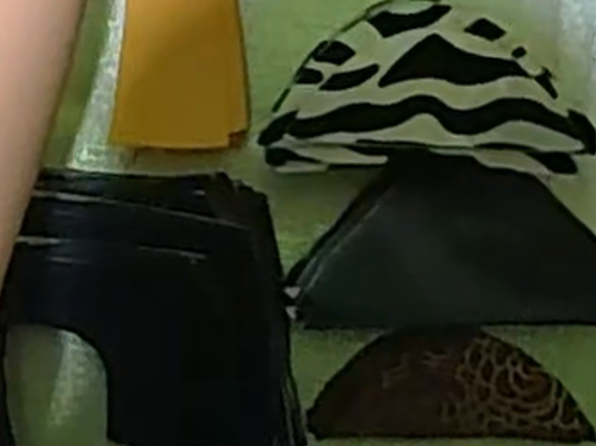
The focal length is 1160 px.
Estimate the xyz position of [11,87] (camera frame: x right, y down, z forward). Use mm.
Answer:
(-82, -39, 327)

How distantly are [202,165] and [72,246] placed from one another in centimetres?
6.5

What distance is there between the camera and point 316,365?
1.743 feet

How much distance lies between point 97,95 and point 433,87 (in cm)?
15.4

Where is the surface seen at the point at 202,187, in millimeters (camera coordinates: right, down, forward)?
(-40, -15, 487)

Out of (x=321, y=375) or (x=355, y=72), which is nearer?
(x=355, y=72)

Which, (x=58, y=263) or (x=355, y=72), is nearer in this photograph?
(x=355, y=72)

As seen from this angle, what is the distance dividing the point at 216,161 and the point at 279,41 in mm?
60

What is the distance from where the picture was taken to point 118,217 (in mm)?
489

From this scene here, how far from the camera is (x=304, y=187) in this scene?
20.22 inches

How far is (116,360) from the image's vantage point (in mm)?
503

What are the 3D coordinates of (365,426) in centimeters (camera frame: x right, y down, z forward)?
(3.0, 9.0, 51.4)

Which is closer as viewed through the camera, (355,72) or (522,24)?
(355,72)

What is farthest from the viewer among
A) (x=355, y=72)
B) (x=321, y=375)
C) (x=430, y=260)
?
(x=321, y=375)

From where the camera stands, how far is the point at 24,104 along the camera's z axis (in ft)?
1.09

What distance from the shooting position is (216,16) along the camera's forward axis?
0.47m

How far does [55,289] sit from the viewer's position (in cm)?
49.1

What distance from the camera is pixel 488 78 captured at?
1.400ft

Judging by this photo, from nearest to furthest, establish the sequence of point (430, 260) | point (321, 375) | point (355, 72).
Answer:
point (355, 72)
point (430, 260)
point (321, 375)

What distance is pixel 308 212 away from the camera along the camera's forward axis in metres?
0.51

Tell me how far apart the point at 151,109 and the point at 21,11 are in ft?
0.50

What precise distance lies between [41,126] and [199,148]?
144 millimetres

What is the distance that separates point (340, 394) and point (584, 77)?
0.18 meters
